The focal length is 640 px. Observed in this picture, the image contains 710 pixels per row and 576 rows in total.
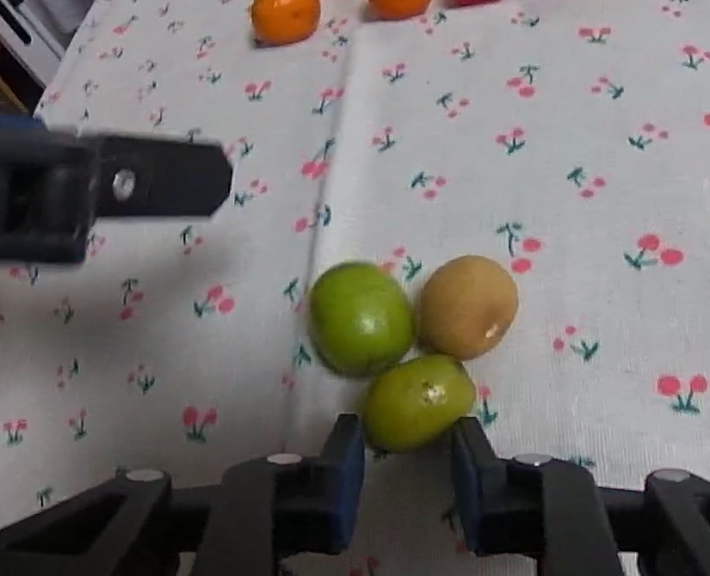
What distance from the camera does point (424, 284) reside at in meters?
0.183

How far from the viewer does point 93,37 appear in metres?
0.383

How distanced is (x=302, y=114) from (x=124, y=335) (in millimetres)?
118

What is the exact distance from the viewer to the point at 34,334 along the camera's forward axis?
0.831ft

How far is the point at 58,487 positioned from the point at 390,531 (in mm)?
127

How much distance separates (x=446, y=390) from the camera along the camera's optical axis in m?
0.153

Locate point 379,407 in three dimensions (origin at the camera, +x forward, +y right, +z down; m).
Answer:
(0.153, 0.006, 0.029)

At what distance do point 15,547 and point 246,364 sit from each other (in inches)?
5.56

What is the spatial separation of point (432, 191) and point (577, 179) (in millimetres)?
50

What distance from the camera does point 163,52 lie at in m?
0.340

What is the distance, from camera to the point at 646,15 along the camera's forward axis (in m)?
0.234

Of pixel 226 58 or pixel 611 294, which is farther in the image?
pixel 226 58

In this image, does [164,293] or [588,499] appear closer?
[588,499]

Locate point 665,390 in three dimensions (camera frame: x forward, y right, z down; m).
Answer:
(0.158, 0.084, 0.028)

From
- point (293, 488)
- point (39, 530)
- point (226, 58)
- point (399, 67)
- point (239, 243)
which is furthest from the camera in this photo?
point (226, 58)

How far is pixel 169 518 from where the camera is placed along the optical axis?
9.0 centimetres

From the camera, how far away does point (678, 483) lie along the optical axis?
0.274 feet
